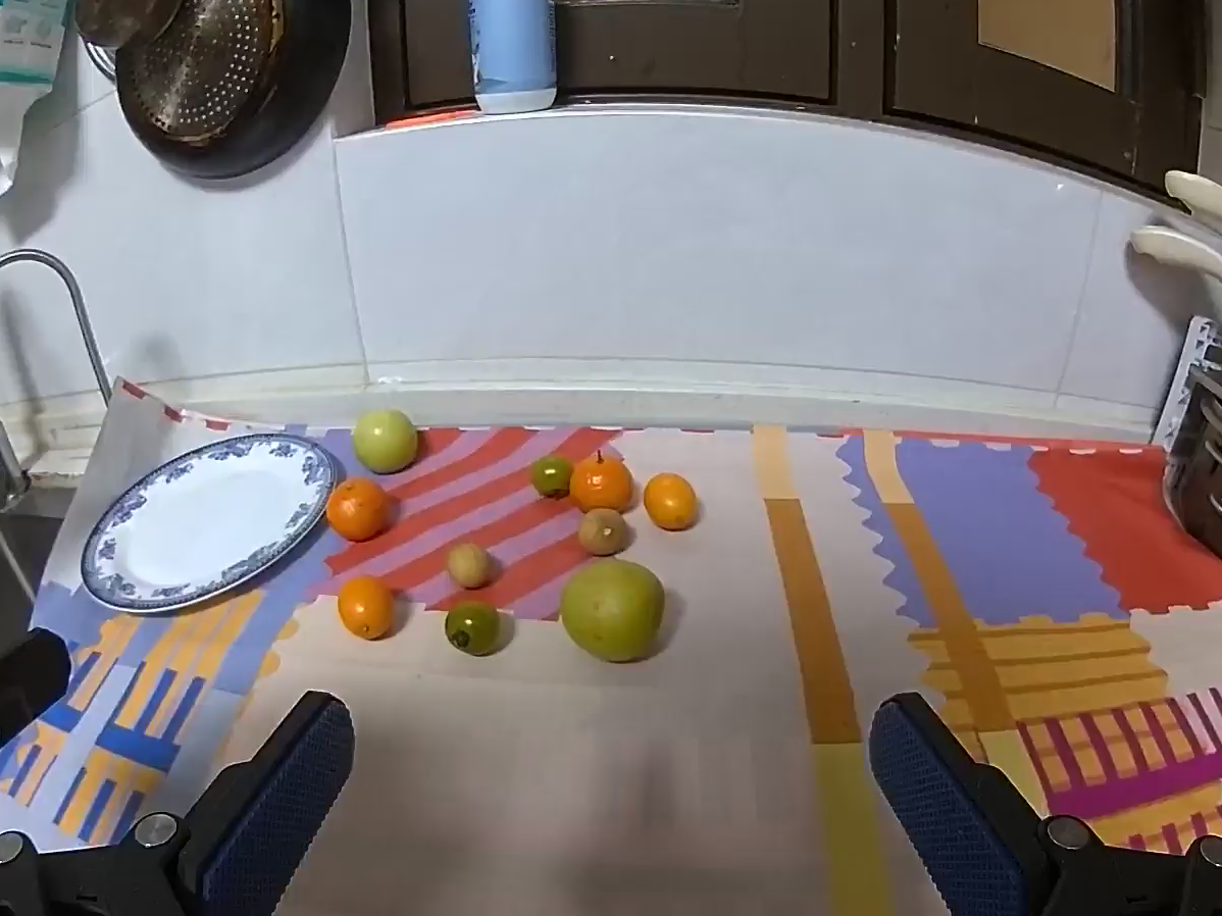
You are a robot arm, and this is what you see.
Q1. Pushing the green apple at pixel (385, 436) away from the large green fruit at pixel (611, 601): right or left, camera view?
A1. left

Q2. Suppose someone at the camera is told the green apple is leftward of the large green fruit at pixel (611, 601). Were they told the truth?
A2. yes

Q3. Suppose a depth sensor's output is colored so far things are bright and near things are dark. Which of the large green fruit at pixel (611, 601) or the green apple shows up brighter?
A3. the green apple

